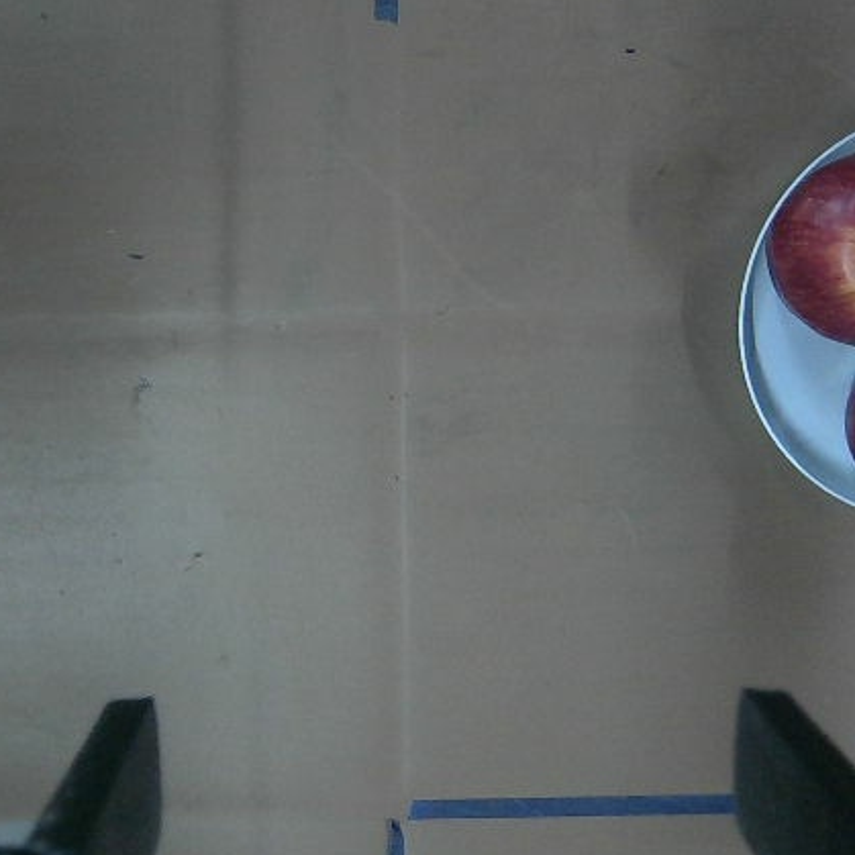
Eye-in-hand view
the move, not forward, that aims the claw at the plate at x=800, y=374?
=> Adjust 7.0 inches to the right and 1.3 inches up.
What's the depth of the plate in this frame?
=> Approximately 16.7 inches.
